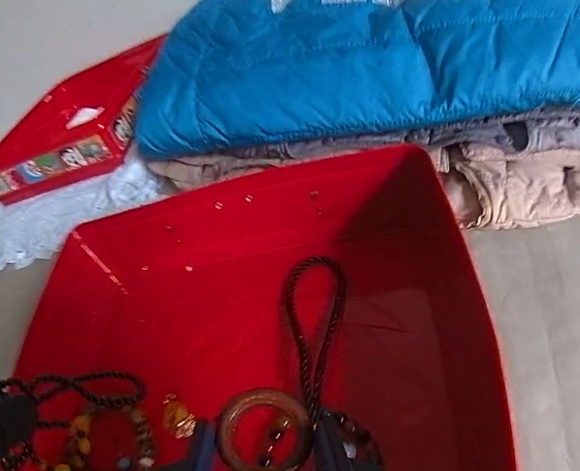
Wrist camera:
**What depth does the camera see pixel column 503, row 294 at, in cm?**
About 23.0 centimeters

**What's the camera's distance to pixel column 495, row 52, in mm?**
About 249 millimeters

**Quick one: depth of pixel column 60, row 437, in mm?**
About 225 millimeters

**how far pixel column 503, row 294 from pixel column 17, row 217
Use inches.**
About 18.5 inches

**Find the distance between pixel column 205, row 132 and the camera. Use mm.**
About 329 millimeters

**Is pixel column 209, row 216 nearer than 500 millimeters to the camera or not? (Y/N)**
Y

